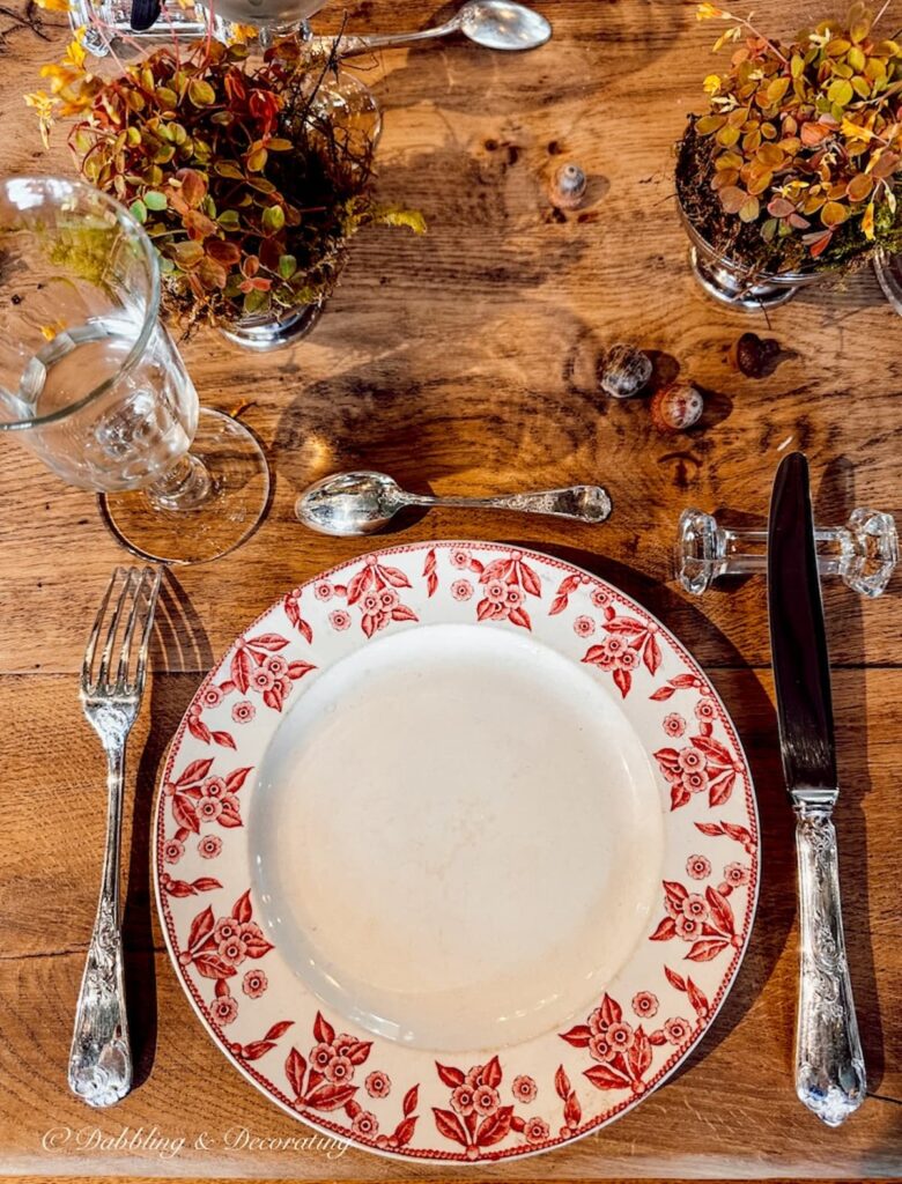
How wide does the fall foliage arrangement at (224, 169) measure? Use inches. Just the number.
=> 5.9
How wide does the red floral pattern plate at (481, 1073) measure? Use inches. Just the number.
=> 9.0
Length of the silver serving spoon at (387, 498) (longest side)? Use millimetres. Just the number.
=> 131
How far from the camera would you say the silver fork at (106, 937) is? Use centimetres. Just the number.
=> 46.8
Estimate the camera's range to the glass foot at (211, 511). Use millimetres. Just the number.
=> 532
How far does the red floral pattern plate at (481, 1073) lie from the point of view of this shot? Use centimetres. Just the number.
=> 44.7
